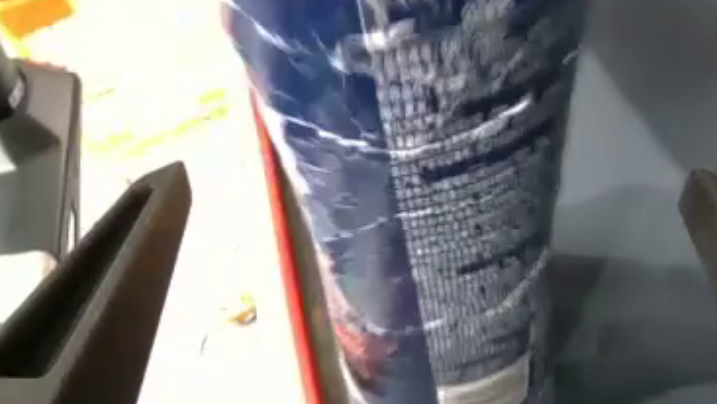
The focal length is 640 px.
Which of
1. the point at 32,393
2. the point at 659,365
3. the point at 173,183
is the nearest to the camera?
the point at 32,393

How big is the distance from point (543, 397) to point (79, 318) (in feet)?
0.495

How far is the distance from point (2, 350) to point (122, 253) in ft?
0.067

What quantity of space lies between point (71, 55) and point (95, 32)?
0.037m

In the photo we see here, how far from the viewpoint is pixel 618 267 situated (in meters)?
0.217

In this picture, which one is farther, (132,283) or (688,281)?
(688,281)

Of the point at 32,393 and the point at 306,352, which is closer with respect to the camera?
the point at 32,393

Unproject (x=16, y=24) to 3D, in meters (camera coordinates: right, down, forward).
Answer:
(-0.346, -0.181, 0.669)

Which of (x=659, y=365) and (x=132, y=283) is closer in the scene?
(x=132, y=283)

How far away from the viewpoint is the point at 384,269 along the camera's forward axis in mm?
125

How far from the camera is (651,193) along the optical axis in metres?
0.229

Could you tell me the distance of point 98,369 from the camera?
0.086m

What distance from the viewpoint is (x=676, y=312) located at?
0.672ft

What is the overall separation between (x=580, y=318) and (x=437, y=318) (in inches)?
3.78

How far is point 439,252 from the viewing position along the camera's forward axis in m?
0.119

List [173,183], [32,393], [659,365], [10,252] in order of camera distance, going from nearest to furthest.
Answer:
[32,393] → [173,183] → [659,365] → [10,252]

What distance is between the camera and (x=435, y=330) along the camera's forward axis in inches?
5.40

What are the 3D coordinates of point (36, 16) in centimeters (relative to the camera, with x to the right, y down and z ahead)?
(-32.8, -19.0, 67.2)

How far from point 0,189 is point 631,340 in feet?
1.370

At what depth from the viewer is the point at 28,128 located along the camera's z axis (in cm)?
48.3

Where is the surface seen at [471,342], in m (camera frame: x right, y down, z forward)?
(0.025, 0.031, 0.141)

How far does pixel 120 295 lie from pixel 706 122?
0.233 meters

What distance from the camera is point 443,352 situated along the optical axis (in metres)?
0.143
